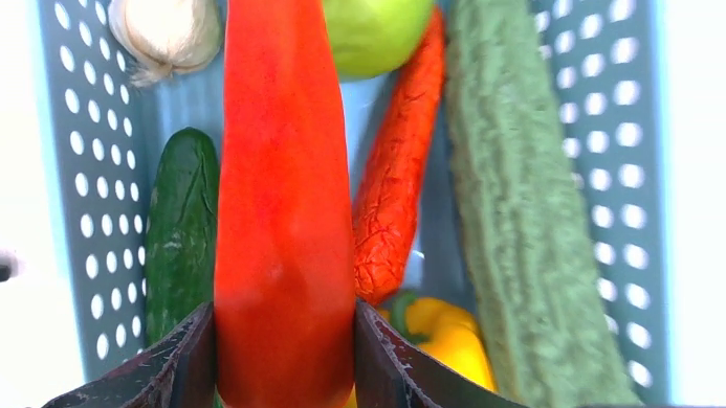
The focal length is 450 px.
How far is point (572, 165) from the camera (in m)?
0.192
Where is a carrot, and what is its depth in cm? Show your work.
Pixel: (383, 207)
Edges: (372, 150), (425, 160)
Apparent size = √((425 − 372)² + (160 − 150)²) = 54 px
True size ≈ 2.5 cm
Distance from the camera = focal length × true size ÷ apparent size = 450 × 2.5 ÷ 54 = 20.8 cm
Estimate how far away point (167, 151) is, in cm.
20.4
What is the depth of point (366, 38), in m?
0.172
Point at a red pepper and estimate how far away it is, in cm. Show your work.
Pixel: (282, 280)
Edges: (219, 217), (350, 217)
Apparent size = 350 − 219 = 131 px
True size ≈ 3.8 cm
Distance from the camera = focal length × true size ÷ apparent size = 450 × 3.8 ÷ 131 = 13.1 cm
